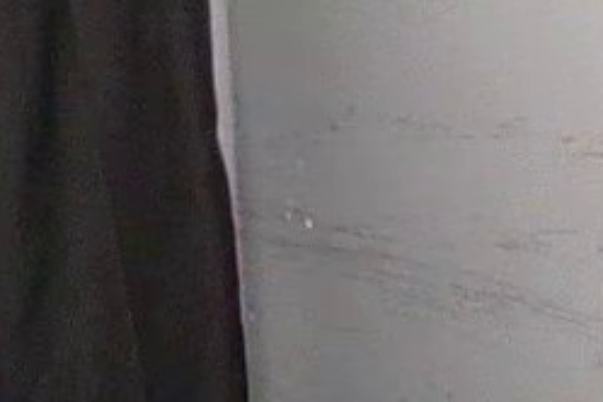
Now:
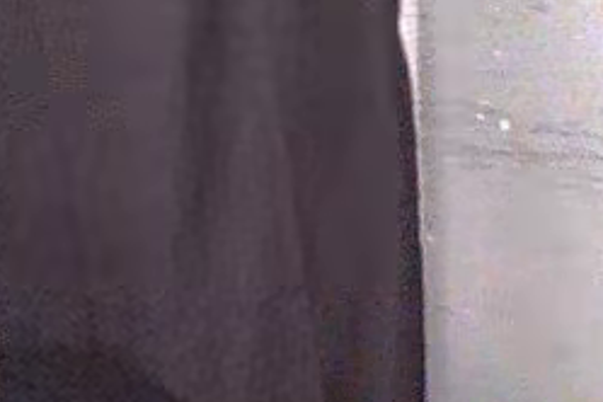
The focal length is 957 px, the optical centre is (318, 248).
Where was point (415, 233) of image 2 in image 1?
[237, 313]
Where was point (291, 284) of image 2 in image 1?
[126, 363]
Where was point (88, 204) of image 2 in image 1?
out of view
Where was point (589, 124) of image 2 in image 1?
[377, 228]
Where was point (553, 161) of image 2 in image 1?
[350, 257]
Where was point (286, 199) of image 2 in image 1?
[120, 289]
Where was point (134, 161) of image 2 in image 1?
out of view
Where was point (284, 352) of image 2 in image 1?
out of view
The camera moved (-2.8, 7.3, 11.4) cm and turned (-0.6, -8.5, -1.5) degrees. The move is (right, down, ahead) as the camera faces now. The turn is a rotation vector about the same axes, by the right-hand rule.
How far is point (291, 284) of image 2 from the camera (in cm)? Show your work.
In image 1: (126, 363)
Lens distortion: small
Without the rotation = (126, 363) rotated by (0.6, 8.5, 1.5) degrees = (268, 348)
Parallax in y = 348 - 284 = 64 px
Pixels from centre = 348 - 248 = 100 px
Depth = (focal length × move down - pixels from centre × move ahead) / parallax = (957 × 7.3 - 100 × 11.4) / 64 = (6986.1 - 1140) / 64 = 5846.1 / 64 = 91.3 cm
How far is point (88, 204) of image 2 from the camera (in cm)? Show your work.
In image 1: out of view, so can't triangulate
Depth ≈ 83.9 cm
